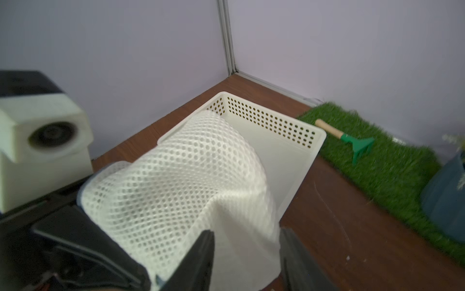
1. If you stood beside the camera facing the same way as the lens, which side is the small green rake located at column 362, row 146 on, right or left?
Right.
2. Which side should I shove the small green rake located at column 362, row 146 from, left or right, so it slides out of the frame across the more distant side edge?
Right.
